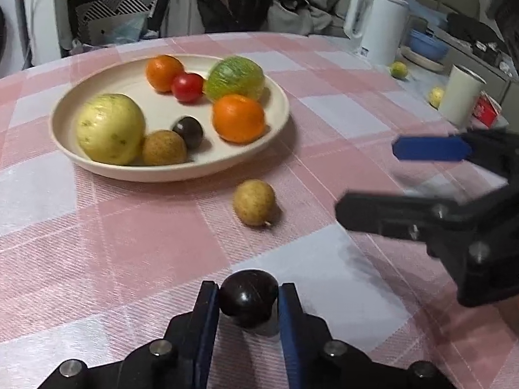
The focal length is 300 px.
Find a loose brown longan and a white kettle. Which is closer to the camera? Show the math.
Loose brown longan: at (254, 202), depth ≈ 18.9 cm
White kettle: at (377, 26), depth ≈ 79.5 cm
Compare the depths: 18.9 < 79.5
Answer: loose brown longan
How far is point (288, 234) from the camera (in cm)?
20.2
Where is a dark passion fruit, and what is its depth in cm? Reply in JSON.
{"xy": [249, 296], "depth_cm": 12.7}
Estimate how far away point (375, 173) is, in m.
0.259
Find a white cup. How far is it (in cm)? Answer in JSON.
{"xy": [462, 94], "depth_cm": 56.2}
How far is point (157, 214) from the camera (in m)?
0.202
